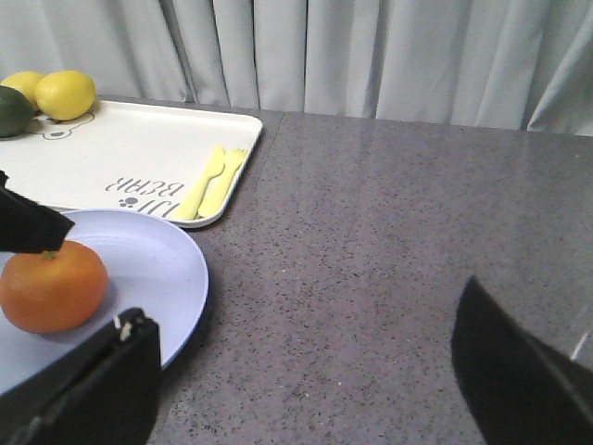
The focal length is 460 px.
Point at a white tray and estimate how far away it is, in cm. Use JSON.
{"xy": [134, 157], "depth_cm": 58.3}
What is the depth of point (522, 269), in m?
0.44
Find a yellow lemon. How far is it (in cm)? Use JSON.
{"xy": [65, 93], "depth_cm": 62.4}
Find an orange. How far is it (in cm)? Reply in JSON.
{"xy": [52, 291], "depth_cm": 32.7}
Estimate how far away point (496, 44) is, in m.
0.62
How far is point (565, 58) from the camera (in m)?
0.63
